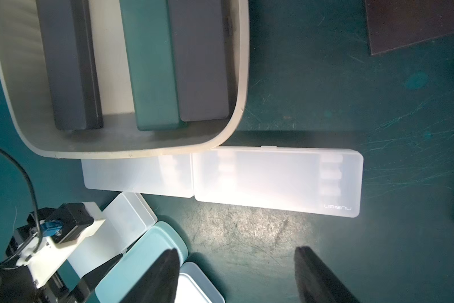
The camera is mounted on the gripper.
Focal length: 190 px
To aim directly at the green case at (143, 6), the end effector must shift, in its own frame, up.
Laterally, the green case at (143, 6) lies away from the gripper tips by 11.2 cm left.
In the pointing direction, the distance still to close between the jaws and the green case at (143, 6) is 22.0 cm.
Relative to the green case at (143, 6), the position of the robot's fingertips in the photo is lower.
